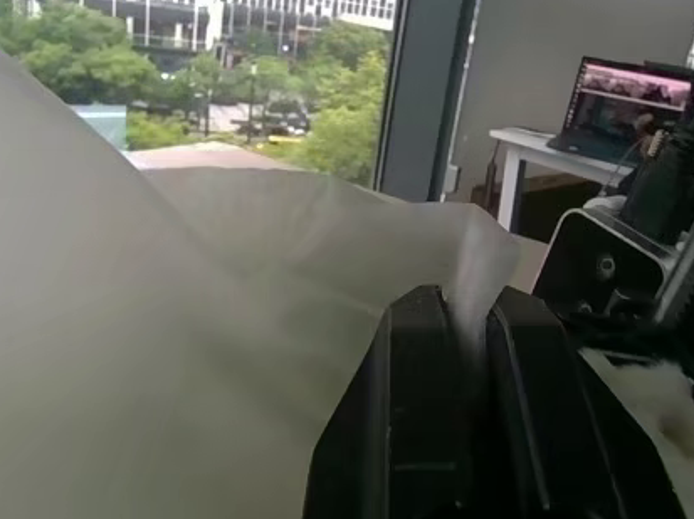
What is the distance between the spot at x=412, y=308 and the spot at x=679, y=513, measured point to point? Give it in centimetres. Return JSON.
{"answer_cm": 3.6}
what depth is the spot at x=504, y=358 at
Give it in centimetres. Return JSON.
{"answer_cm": 7.1}
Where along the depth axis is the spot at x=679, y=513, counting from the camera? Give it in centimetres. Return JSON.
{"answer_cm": 5.8}
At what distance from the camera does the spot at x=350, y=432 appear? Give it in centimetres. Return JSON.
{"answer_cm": 6.7}
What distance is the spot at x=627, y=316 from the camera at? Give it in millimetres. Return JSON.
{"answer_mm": 137}
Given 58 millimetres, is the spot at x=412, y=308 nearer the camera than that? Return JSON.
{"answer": false}
